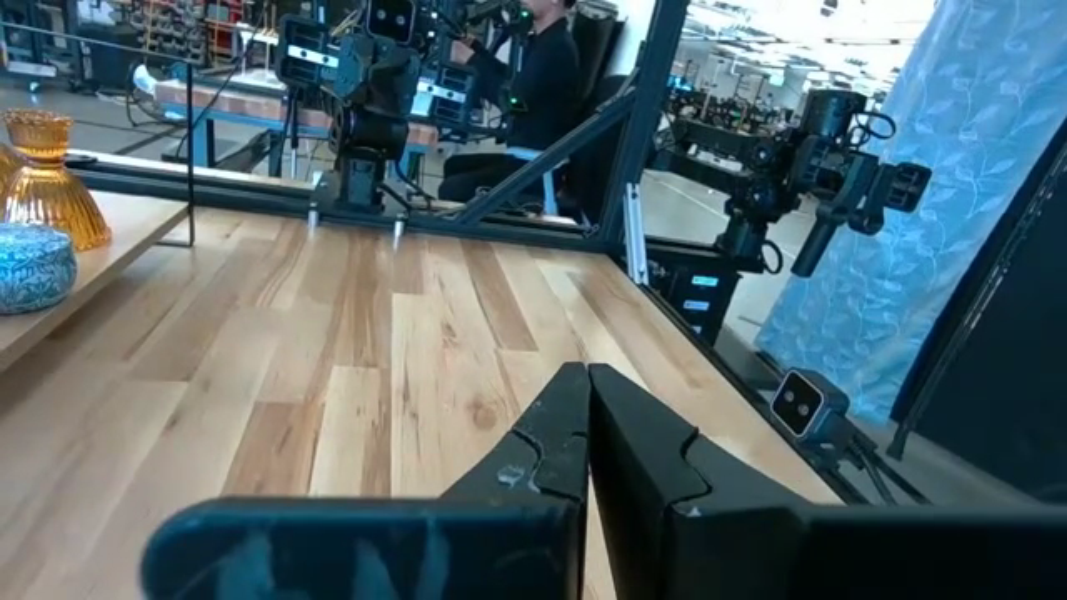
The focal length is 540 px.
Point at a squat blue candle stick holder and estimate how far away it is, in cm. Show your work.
Pixel: (39, 265)
Endpoints: (38, 225), (38, 309)
Span in the image = 309 - 225 = 84 px
Real span ≈ 5.2 cm
Depth = focal length × real span / span in the image = 540 × 5.2 / 84 = 33.4 cm
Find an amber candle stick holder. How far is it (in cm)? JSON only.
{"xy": [50, 200], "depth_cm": 38.9}
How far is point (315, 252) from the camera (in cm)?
59.7
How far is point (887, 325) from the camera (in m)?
2.10
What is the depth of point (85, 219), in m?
0.41
